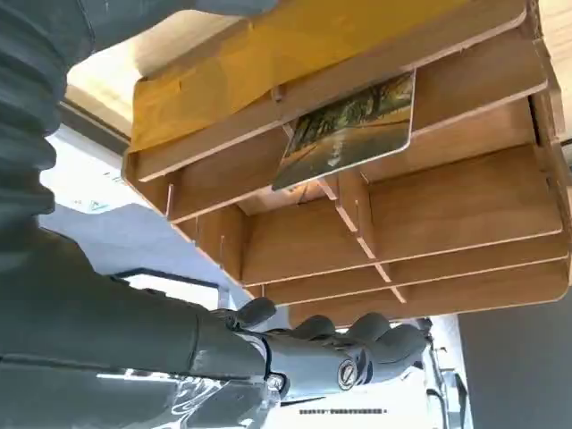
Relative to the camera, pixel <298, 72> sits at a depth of 16.5 centimeters.
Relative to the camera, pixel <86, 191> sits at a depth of 30.5 centimeters.
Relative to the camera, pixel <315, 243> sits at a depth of 24.8 centimeters.
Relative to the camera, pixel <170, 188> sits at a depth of 23.6 centimeters.
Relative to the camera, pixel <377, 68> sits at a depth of 14.4 centimeters.
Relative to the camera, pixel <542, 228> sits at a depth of 18.0 centimeters.
